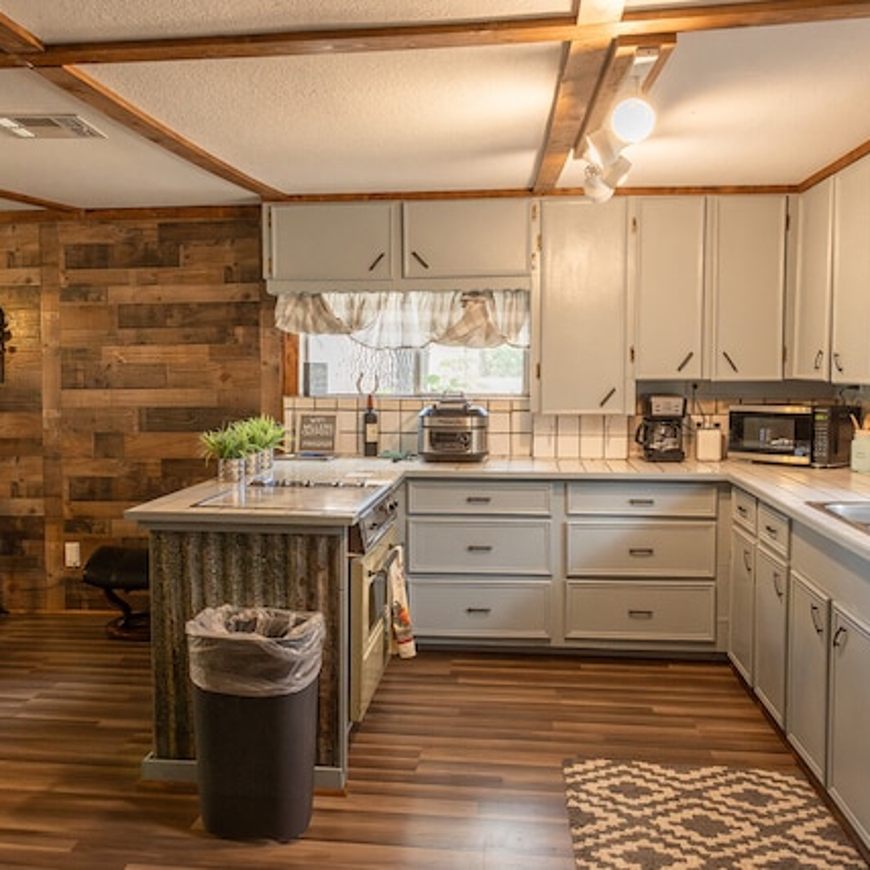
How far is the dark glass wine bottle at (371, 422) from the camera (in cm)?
453.1
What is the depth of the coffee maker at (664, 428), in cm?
429.3
